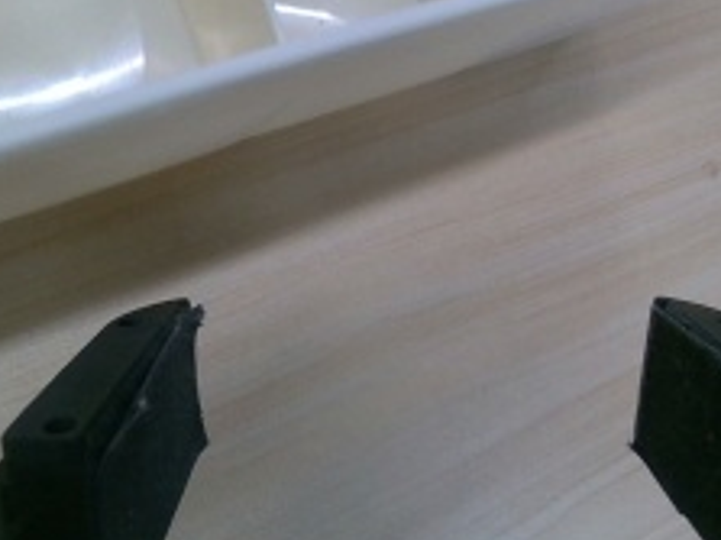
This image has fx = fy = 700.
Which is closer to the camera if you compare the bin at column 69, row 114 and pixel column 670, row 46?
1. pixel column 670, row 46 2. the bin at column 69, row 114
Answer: 2
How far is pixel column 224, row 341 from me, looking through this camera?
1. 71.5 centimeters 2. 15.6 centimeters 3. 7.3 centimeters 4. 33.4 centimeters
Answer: 2
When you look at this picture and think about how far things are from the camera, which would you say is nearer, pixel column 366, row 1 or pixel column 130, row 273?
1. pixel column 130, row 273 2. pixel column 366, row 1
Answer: 1
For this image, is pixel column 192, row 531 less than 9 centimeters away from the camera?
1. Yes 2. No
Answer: 2
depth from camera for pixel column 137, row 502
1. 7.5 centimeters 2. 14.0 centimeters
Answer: 1
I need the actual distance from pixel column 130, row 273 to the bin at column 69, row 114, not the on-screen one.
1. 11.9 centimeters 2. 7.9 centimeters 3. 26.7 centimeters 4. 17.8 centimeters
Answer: 2
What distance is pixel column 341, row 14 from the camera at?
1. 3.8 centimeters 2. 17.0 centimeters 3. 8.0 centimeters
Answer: 2
